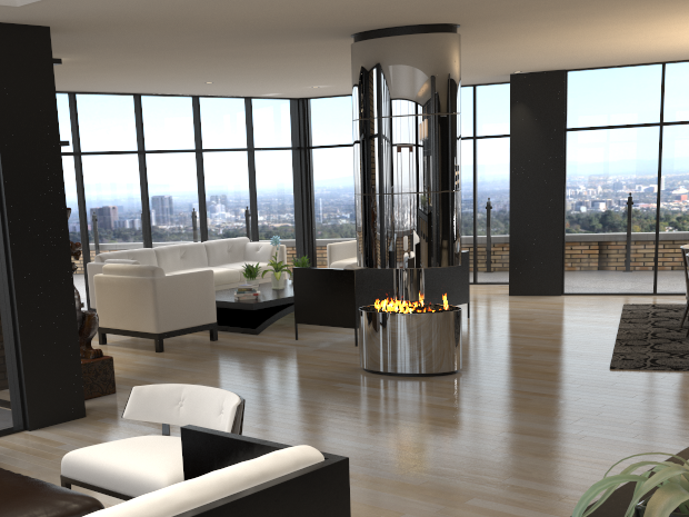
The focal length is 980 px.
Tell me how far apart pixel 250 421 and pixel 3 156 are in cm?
244

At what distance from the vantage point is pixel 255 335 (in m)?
10.5

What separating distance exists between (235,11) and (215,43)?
1582 millimetres

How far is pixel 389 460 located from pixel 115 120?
25.5ft

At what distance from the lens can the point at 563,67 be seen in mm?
12183

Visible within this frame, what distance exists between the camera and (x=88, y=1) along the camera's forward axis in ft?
19.7

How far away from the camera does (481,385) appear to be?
7707 millimetres

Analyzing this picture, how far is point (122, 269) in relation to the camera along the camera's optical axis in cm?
997

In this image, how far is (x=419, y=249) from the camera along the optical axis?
7.97m

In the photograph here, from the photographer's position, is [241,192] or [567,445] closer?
[567,445]

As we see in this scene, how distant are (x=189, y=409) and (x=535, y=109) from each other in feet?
28.7

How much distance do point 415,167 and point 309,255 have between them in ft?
23.4

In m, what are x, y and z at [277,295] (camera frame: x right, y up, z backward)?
(-0.76, -0.41, -11.07)

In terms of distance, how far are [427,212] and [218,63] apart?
2.96 metres

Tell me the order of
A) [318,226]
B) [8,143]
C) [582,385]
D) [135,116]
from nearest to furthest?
[8,143], [582,385], [135,116], [318,226]

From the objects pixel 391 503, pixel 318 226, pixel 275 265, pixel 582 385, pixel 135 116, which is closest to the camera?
pixel 391 503

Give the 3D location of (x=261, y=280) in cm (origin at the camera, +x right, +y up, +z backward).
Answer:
(-109, -29, -1295)

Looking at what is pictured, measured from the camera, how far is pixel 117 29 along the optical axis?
281 inches

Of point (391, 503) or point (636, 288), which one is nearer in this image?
point (391, 503)

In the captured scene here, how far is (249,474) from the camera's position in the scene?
2.98 m

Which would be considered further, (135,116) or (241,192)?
(241,192)

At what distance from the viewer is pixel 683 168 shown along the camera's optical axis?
12.3 meters

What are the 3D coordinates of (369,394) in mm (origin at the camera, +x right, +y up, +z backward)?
(195, -1041, -7520)
